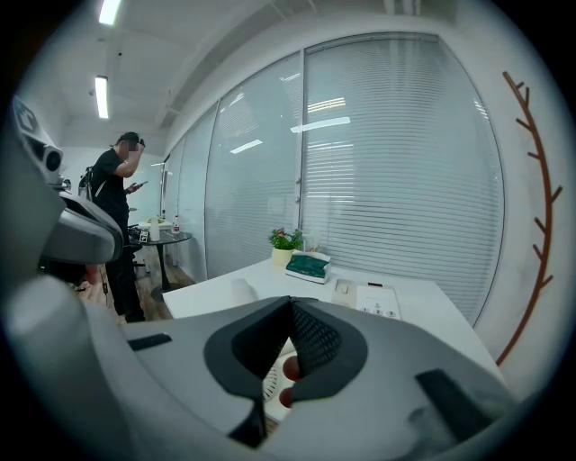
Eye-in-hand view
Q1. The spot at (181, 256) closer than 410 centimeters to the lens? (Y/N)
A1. Y.

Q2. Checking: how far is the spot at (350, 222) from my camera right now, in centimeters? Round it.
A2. 61 centimeters.

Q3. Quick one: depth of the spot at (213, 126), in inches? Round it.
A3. 47 inches.

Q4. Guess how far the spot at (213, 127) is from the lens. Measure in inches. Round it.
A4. 47 inches.

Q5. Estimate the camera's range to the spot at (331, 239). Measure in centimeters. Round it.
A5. 66 centimeters.

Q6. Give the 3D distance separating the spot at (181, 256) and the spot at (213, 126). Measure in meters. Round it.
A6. 2.00 meters.

